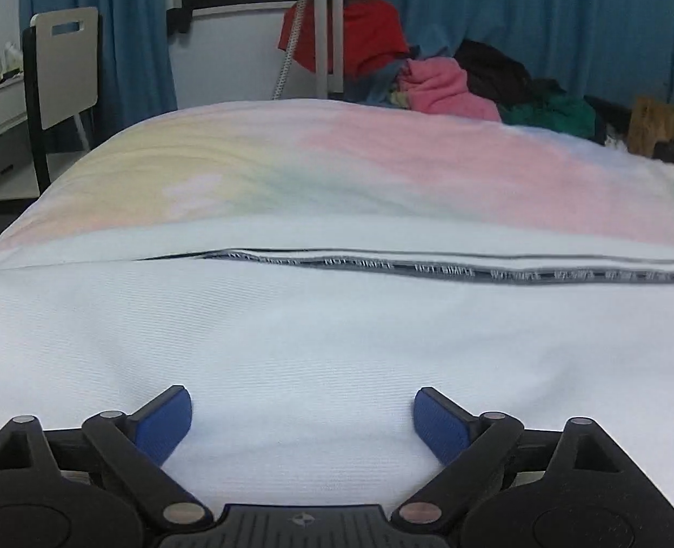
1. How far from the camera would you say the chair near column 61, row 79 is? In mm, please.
Around 942 millimetres.
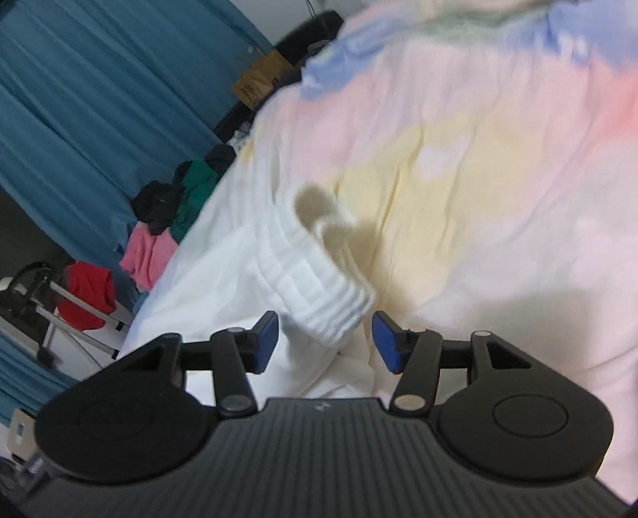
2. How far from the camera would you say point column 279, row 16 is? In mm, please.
Around 1189 millimetres.
